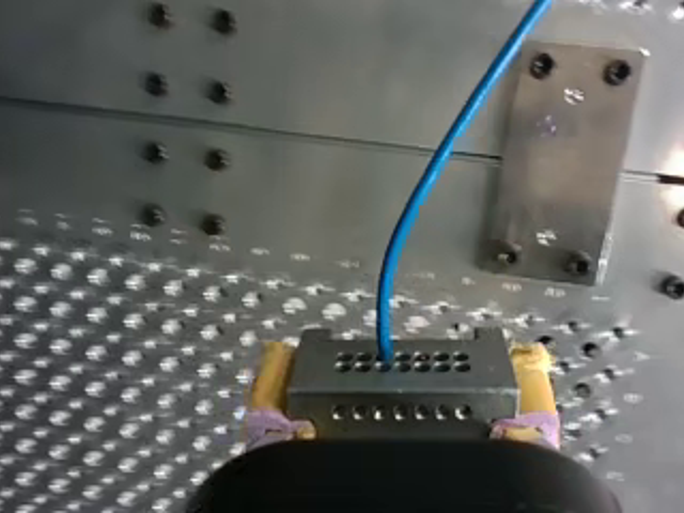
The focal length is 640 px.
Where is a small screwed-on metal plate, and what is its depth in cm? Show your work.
Position in the image: (571, 118)
Edge pixels: (540, 278), (584, 47)
Size in pixels = sqrt((584 - 540)**2 + (278 - 47)**2) = 235 px
Physical size ~ 9.8 cm
Depth = focal length * physical size / size in pixels = 640 * 9.8 / 235 = 26.7 cm
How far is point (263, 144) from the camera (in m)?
0.30
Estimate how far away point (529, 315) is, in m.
0.29
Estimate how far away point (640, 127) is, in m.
0.27
